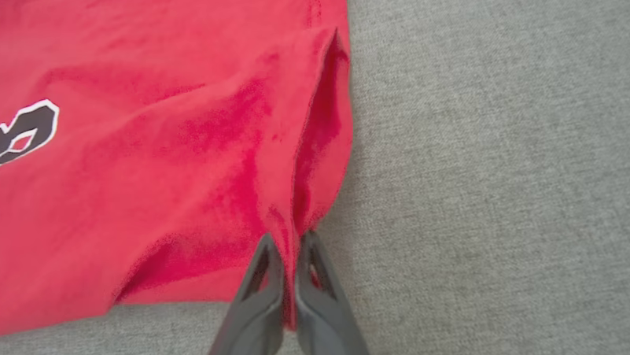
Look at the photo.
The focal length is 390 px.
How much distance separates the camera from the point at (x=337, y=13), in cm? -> 18.3
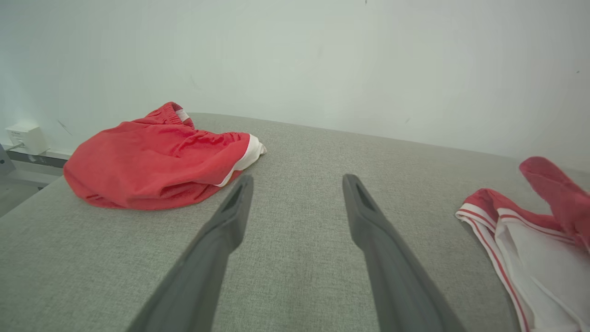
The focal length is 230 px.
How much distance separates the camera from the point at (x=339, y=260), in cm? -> 19.8
